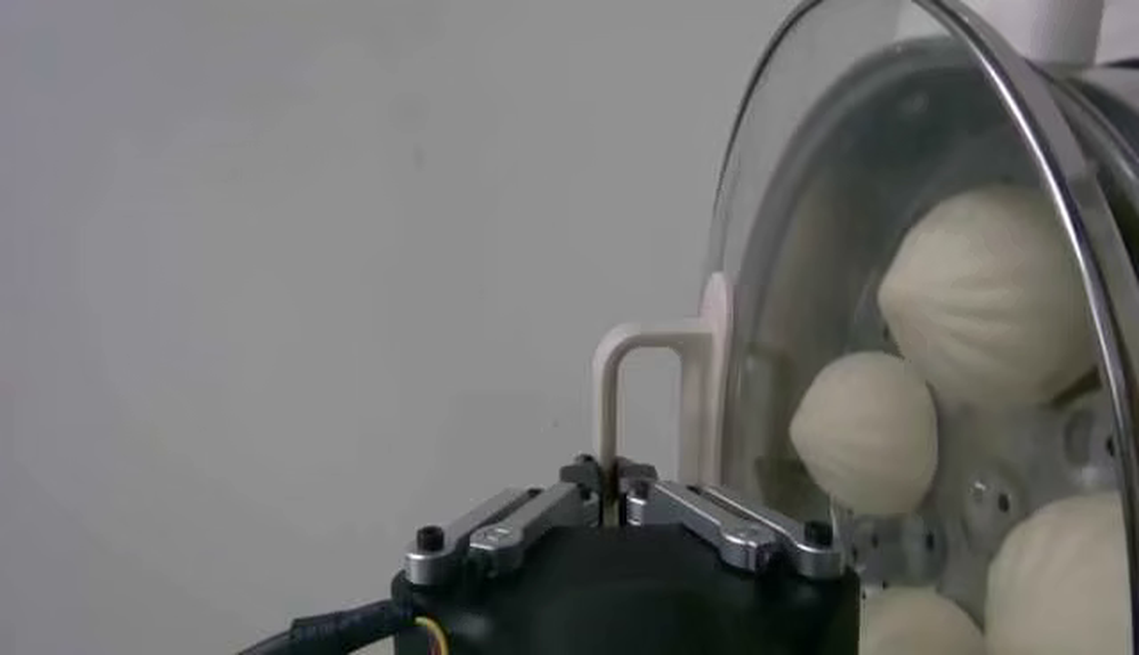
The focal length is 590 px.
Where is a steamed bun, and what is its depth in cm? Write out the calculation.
Location: (864, 424)
Endpoints: (864, 353), (864, 513)
Apparent size = 513 - 353 = 160 px
Physical size ≈ 7.6 cm
Distance from the camera = focal length · physical size / apparent size = 590 · 7.6 / 160 = 28.0 cm
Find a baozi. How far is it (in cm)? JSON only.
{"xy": [1058, 606], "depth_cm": 14.1}
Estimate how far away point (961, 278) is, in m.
0.192
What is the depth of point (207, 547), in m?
0.569
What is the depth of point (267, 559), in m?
0.569
